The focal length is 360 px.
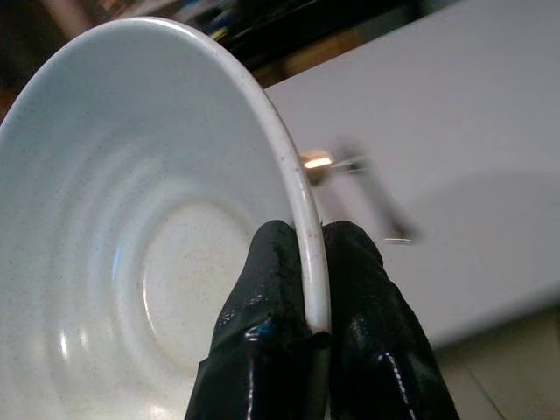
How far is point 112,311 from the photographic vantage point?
15.1 cm

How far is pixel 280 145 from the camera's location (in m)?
0.07

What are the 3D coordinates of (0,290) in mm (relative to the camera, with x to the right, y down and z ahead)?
(-121, 36, 153)

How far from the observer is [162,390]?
0.455ft

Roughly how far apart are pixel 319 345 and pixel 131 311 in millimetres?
113

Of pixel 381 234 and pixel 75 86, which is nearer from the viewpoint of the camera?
pixel 75 86

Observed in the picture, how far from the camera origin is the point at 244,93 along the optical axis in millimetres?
80

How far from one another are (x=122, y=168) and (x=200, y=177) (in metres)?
0.04

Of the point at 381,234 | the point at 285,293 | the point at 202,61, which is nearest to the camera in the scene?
the point at 285,293

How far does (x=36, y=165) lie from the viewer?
14.8 centimetres

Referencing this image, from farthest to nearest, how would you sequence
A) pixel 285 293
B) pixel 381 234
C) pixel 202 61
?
pixel 381 234
pixel 202 61
pixel 285 293

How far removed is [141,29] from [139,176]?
6.9 centimetres

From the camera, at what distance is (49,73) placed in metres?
0.12

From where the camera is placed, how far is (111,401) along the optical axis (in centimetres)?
14.3

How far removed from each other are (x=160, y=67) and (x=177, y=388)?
11.6 centimetres

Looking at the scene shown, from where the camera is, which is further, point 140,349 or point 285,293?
point 140,349

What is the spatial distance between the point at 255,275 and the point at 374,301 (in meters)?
0.02

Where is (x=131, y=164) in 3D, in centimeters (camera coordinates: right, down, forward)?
(-6.2, -1.7, 14.8)

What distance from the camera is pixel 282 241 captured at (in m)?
0.07

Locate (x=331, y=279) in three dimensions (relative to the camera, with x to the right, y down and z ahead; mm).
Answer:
(10, 15, 70)

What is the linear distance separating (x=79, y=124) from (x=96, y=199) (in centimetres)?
3.3

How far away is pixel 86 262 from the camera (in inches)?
6.17
